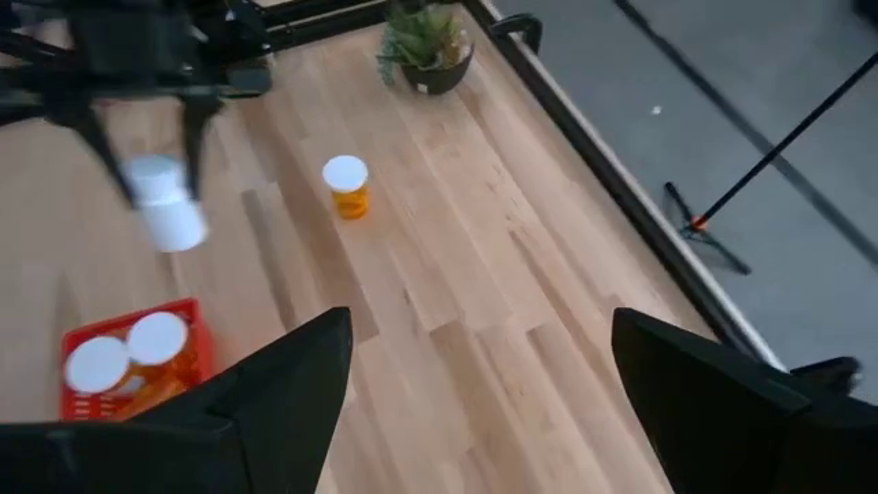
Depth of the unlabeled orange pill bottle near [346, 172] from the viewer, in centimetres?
It's about 46.7cm away.
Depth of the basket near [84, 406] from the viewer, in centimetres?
It's about 37.4cm away.
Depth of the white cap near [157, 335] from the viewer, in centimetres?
It's about 34.1cm away.
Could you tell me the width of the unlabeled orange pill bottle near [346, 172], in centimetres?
roughly 3.5cm
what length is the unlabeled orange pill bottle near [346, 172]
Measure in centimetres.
Maybe 7.2cm.
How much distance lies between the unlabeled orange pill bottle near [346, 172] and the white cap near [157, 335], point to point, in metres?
Close to 0.227m.
